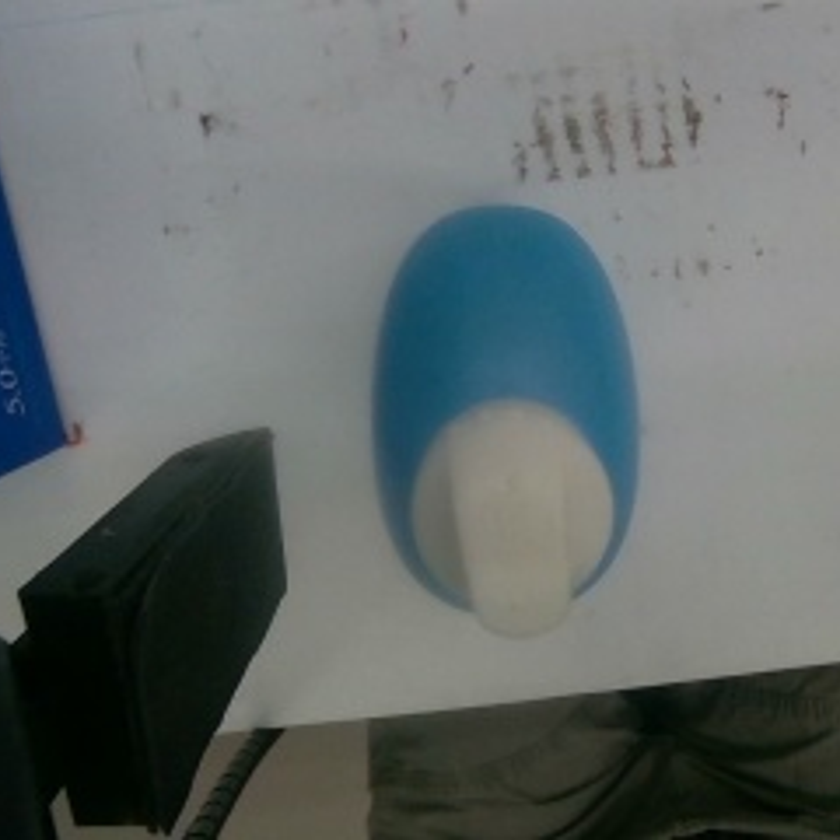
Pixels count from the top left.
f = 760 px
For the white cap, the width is 0.031 m.
